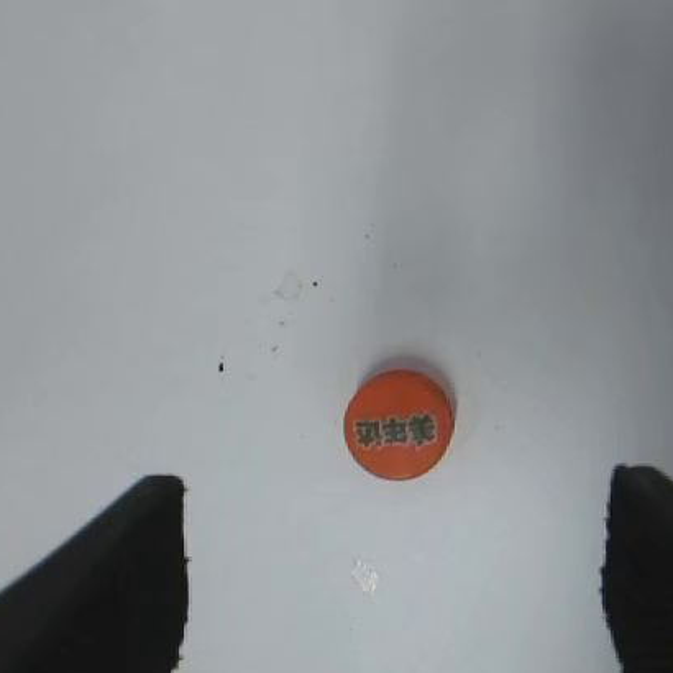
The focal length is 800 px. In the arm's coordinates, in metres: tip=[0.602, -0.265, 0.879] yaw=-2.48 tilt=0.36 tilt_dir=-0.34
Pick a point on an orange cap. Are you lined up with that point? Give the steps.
Orange cap: at (399, 414)
Where the gripper would land: (464, 412)
Offset right in the picture ≈ -0.015 m
Offset up in the picture ≈ 0.002 m
Picture right, in the arm's axes = (cos(yaw), sin(yaw)) = (cos(-2.48), sin(-2.48)) = (-0.789, -0.614)
Picture up, in the arm's axes = (-sin(yaw), cos(yaw)) = (0.614, -0.789)
Move = offset right × picture right + offset up × picture up = -0.015 × (-0.789, -0.614) + 0.002 × (0.614, -0.789) = (0.013, 0.008) m
Target = tip + move = (0.602, -0.265) + (0.013, 0.008) = (0.615, -0.257) m
Length of the move = √(0.013² + 0.008²) = 0.015 m
Lined up (within 0.02 m)? 0.015 < 0.02, so yes
